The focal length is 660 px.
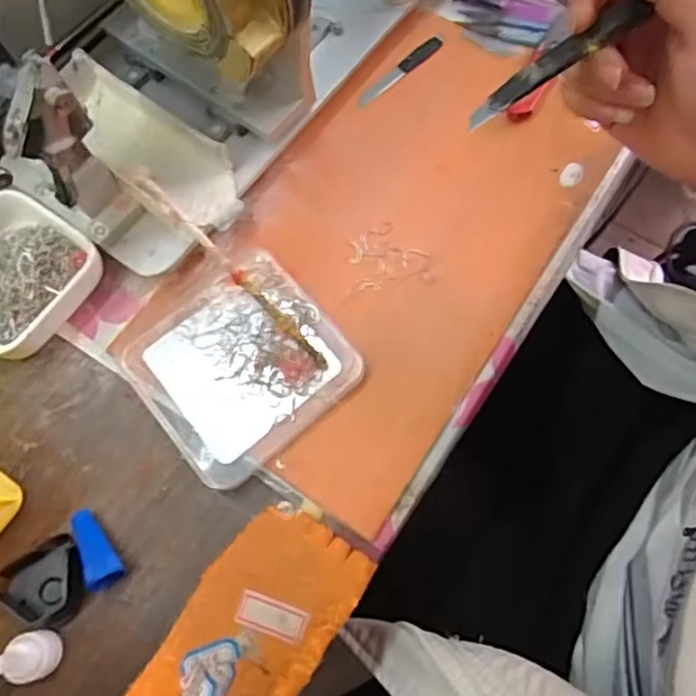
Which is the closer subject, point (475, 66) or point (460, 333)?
point (460, 333)

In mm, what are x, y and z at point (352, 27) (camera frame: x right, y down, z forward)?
(3, -220, 433)

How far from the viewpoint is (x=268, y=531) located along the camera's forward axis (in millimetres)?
356

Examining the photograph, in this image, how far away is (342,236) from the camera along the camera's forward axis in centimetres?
41.4

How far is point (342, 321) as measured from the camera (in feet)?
1.290

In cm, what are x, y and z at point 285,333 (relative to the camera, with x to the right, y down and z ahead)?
(-3.5, -1.0, 38.8)

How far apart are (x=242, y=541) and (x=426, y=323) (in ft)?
0.508

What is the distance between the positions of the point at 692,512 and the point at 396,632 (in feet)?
0.596

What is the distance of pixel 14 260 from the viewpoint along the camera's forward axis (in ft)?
1.337

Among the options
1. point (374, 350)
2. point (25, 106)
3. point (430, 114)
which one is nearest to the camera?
point (25, 106)

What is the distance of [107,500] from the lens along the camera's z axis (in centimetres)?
38.1

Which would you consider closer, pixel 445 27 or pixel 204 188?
pixel 204 188

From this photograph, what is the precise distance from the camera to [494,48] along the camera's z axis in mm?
449

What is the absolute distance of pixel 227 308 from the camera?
40.1 cm

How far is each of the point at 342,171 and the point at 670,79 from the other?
0.215m

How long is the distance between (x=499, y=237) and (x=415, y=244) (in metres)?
0.054

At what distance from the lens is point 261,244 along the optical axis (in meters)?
0.409

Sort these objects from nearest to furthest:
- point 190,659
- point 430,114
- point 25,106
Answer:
point 25,106 → point 190,659 → point 430,114

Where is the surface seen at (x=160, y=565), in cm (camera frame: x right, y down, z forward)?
(-9.6, 11.1, 36.9)

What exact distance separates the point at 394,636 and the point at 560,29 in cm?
41.2

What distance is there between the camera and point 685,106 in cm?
27.2

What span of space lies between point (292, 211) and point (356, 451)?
0.514 feet

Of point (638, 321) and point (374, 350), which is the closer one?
point (374, 350)
